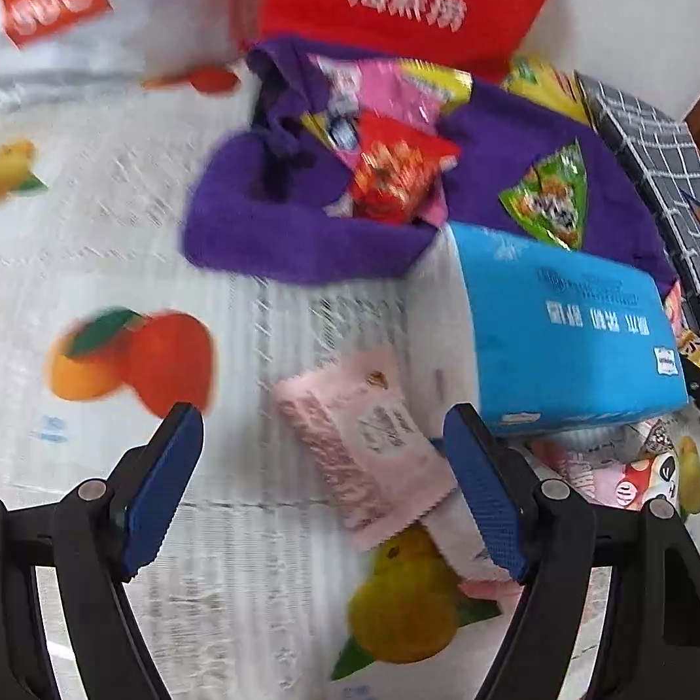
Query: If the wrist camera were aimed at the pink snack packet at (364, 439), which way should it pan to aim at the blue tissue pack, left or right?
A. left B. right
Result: B. right
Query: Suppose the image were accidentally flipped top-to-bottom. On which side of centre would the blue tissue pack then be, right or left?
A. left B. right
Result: B. right
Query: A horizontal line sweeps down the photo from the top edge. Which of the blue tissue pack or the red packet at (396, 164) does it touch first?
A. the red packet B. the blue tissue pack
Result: A. the red packet
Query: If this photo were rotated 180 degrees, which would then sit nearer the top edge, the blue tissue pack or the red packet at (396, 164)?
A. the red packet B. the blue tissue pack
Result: B. the blue tissue pack
